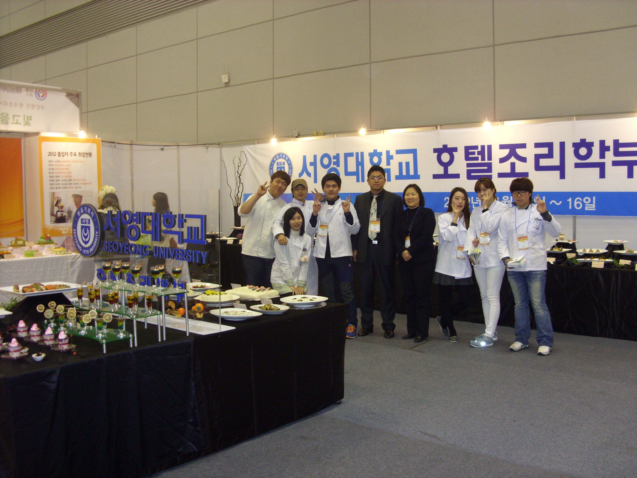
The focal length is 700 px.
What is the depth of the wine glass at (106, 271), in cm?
419.0
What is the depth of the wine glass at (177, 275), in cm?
400.0
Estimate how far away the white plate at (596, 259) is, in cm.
736.2
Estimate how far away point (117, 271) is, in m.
4.211
